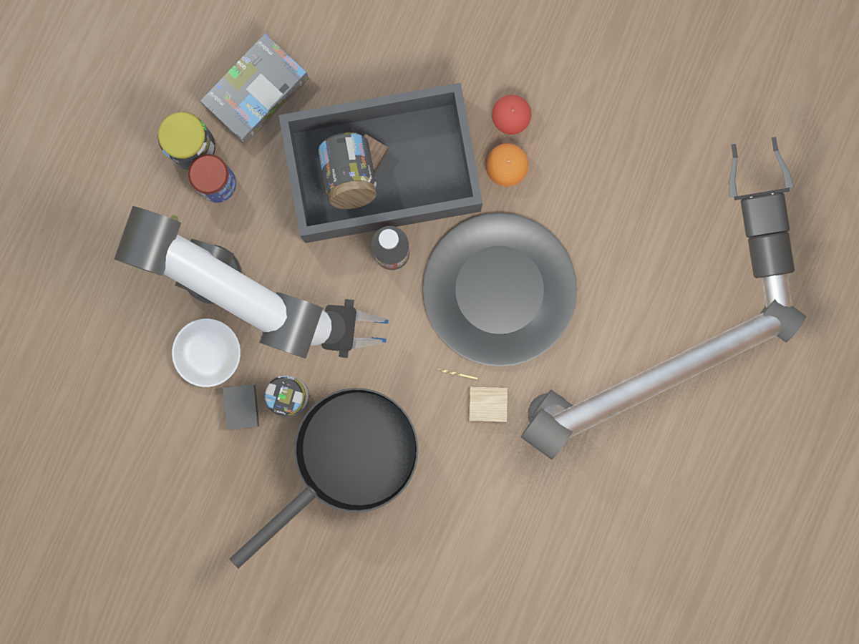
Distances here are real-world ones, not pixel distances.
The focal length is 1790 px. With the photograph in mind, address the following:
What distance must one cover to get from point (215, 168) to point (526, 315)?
1.874 feet

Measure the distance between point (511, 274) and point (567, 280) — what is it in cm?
9.4

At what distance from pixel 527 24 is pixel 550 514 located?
828 millimetres

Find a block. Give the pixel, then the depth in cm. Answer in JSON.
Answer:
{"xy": [488, 404], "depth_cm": 295.8}

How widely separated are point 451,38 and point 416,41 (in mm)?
60

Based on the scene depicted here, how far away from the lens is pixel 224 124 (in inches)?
117.11

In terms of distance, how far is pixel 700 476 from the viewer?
2983mm

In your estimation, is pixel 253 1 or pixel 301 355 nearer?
pixel 301 355

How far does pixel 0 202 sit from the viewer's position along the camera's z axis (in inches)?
118.48

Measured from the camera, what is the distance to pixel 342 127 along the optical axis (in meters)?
3.012

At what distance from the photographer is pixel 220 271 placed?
2.575m

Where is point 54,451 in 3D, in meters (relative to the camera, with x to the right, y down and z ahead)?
(-0.627, 0.217, 2.987)

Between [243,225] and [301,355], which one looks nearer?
[301,355]

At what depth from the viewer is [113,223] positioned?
3.007 meters

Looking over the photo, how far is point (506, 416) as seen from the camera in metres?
2.957

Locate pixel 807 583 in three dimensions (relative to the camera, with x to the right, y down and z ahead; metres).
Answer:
(0.629, 0.436, 2.973)

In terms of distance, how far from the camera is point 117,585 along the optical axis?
2.975 metres
